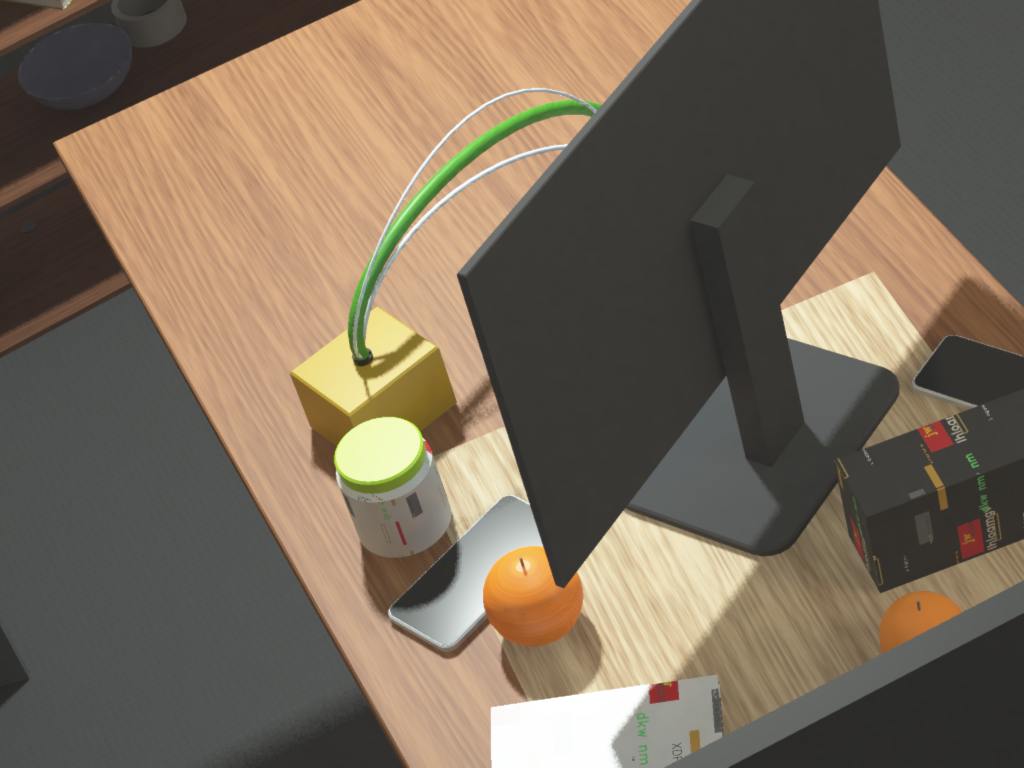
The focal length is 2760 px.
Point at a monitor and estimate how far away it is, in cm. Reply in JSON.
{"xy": [691, 284], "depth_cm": 213.3}
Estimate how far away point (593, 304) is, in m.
2.021
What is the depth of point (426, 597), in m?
2.259
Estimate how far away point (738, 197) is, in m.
2.107
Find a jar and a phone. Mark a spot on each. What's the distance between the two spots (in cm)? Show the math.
Jar: pixel (392, 487), depth ~ 224.6 cm
Phone: pixel (463, 576), depth ~ 226.6 cm
Offset in the image plane ~ 9.3 cm
Depth offset = 226.6 - 224.6 = 2.0 cm
Total distance = sqrt(offset in the image plane**2 + depth offset**2) = sqrt(9.3**2 + 2.0**2) = 9.5 cm
